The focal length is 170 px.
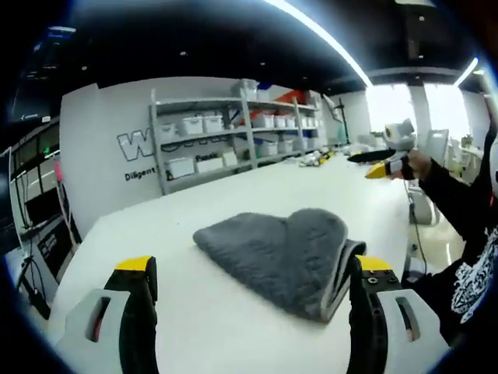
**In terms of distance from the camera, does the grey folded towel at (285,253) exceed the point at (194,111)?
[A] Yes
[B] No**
[B]

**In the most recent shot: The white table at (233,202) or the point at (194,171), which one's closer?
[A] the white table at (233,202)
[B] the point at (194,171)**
[A]

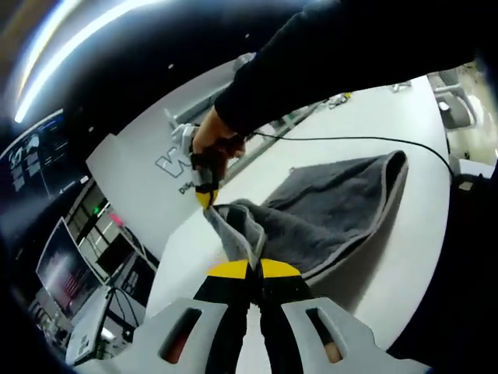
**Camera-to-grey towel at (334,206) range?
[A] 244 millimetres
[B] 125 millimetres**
[A]

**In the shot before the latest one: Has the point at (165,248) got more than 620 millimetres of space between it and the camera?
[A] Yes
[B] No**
[B]

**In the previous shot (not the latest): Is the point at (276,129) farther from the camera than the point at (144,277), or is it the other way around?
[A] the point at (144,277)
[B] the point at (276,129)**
[B]

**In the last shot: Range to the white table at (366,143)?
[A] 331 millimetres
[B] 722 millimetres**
[A]

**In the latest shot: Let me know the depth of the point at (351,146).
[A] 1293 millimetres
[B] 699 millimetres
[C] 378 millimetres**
[C]

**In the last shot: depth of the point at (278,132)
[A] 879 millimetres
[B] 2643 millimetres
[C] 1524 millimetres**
[B]

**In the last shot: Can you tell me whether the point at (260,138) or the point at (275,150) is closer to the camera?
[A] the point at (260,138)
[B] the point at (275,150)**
[B]

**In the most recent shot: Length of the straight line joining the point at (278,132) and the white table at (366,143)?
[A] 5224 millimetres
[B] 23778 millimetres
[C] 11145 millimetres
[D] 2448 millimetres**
[D]

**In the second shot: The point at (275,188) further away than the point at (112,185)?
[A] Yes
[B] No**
[B]

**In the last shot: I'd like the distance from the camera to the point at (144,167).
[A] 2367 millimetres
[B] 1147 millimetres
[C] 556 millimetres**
[A]

